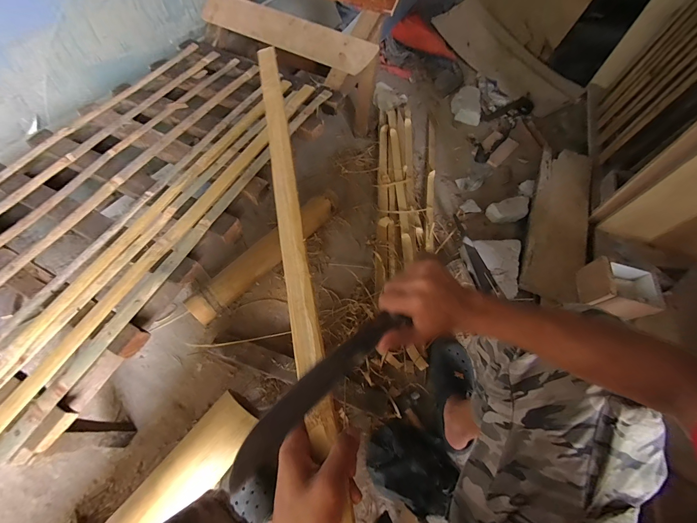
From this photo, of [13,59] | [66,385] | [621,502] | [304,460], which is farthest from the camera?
[13,59]

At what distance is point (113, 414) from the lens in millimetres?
785

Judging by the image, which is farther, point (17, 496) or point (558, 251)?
point (558, 251)

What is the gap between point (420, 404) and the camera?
799 mm

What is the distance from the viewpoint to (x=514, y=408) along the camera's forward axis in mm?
462

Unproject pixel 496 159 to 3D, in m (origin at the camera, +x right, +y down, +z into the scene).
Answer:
(0.636, -0.437, 1.274)

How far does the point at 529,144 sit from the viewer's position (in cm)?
124.3

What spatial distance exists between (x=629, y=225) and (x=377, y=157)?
3.270ft

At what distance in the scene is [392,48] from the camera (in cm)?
161.0

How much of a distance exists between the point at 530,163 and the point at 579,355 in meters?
1.124

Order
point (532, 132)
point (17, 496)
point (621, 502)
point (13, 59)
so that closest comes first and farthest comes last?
point (621, 502), point (17, 496), point (13, 59), point (532, 132)

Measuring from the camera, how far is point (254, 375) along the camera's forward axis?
81.9cm

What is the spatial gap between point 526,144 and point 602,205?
41.2 cm

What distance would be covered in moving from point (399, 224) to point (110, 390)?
0.978 metres

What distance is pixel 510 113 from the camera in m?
1.375

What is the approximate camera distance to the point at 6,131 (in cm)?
93.0

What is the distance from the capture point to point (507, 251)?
96.6 cm

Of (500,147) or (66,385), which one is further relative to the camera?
(500,147)

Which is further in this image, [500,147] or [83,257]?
[500,147]

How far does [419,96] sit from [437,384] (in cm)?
134.1

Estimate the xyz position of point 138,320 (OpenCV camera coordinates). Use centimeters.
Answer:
(-44.2, 12.4, 62.6)

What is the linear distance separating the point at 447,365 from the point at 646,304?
0.549 meters

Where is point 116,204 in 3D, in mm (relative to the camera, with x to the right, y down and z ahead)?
(-852, -209, 1087)
